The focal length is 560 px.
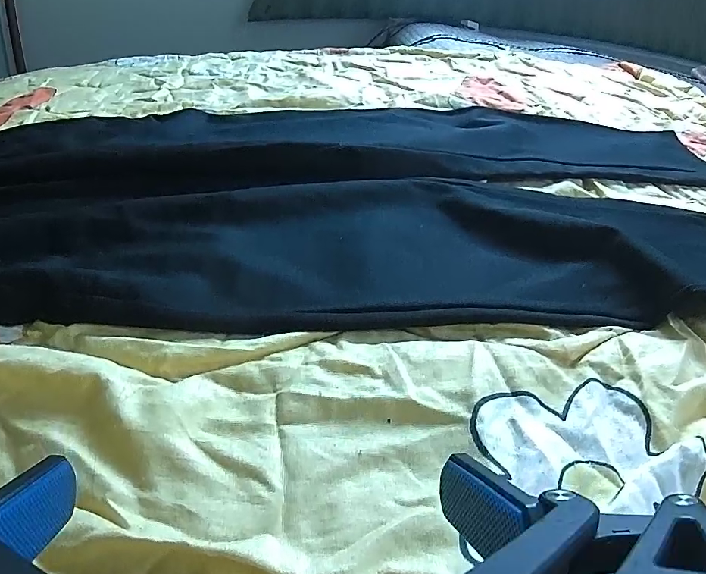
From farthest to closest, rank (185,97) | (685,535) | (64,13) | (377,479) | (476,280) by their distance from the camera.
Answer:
(64,13), (185,97), (476,280), (377,479), (685,535)

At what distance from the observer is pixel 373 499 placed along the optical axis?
0.200 m

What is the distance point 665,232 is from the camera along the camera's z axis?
1.223ft

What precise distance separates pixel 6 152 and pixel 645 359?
1.686 feet

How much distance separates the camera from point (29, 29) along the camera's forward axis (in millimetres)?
1438

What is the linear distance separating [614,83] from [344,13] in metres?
0.921

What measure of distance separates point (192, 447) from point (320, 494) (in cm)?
5.3

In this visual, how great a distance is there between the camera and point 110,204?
0.377 metres

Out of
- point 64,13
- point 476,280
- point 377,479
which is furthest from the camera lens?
point 64,13

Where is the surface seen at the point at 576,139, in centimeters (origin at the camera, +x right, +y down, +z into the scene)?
(22.9, -15.0, 53.3)

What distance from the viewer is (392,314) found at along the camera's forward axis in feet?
0.938

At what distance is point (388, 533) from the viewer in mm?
190

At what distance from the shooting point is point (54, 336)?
0.268 metres

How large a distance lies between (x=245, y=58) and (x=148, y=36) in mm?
883

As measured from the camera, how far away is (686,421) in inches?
8.71

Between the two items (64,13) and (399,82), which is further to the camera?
(64,13)

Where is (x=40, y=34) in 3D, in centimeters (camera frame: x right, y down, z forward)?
(-93.4, -81.7, 145.3)

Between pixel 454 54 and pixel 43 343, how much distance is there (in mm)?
805

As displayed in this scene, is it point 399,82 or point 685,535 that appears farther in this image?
point 399,82

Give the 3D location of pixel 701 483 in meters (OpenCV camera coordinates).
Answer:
(0.146, 0.074, 0.191)

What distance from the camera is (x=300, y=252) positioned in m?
0.335

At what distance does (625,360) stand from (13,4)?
6.023 ft

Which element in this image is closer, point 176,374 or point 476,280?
point 176,374
